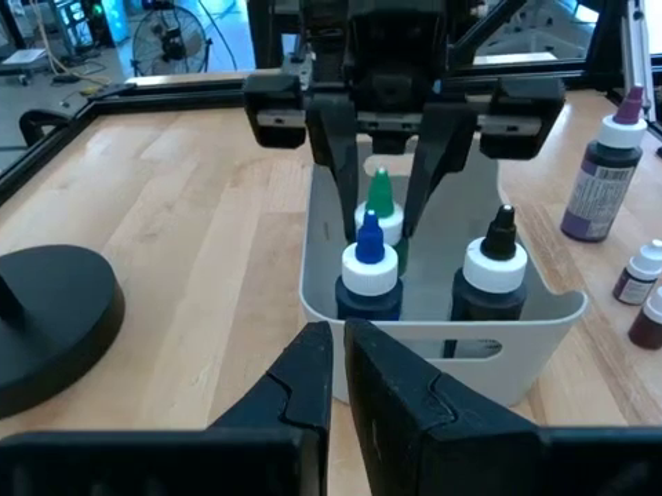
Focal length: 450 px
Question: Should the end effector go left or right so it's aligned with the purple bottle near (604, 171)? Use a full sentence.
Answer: Measured against the claw, the purple bottle near (604, 171) lies right.

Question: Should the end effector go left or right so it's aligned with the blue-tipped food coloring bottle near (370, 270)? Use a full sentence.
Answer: Measured against the claw, the blue-tipped food coloring bottle near (370, 270) lies right.

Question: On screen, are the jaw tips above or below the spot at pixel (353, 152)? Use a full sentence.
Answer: The jaw tips appear below the spot at pixel (353, 152) in the picture.

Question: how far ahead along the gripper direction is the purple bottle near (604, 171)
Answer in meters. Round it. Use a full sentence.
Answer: The gripper's remaining advance to be level with the purple bottle near (604, 171) is 0.23 meters.

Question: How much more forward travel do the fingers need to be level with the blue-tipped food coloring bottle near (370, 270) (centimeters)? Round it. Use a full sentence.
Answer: The gripper's remaining advance to be level with the blue-tipped food coloring bottle near (370, 270) is 10 centimeters.

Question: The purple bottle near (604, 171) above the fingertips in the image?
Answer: Yes.

